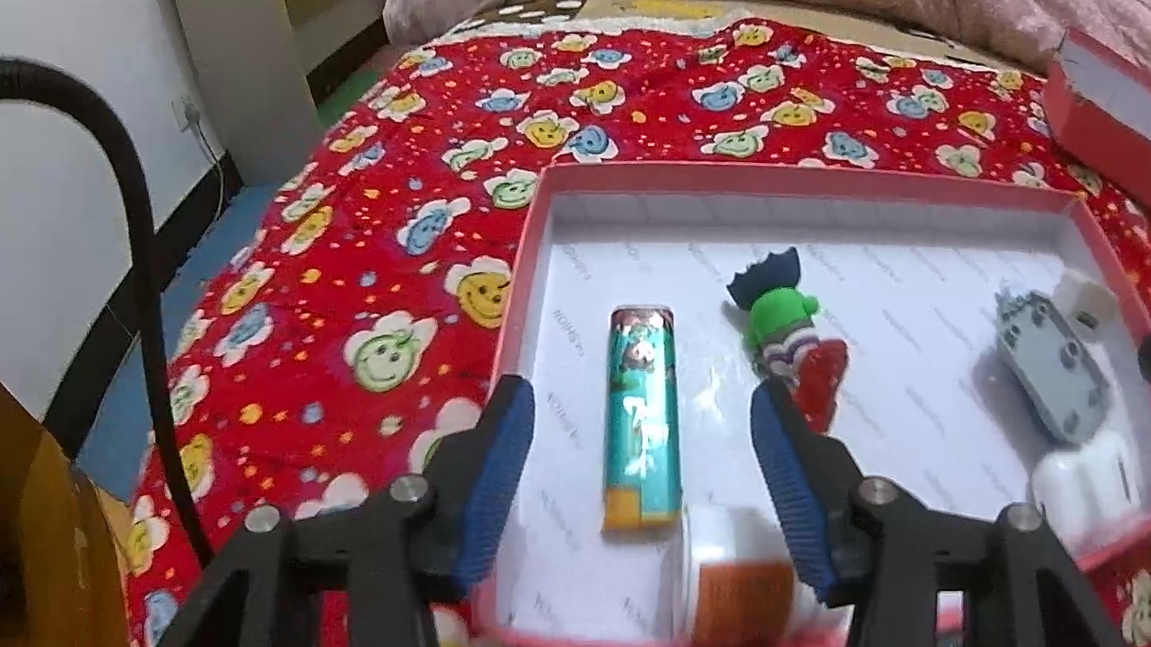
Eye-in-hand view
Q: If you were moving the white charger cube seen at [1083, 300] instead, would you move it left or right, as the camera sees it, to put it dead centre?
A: Left
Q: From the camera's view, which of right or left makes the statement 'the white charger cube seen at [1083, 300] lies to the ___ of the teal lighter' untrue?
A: Left
